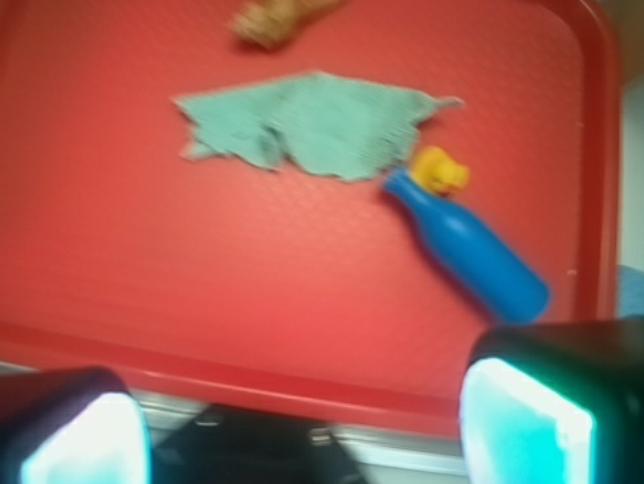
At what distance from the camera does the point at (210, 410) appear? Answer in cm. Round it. Estimated at 24 cm.
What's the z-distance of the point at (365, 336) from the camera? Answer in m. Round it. About 0.26 m from the camera.
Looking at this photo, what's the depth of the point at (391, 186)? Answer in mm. I'd say 260 mm.
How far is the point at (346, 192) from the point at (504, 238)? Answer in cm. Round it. Best guess: 10 cm.
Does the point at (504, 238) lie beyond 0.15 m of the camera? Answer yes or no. yes
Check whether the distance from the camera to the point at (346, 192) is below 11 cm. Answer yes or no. no
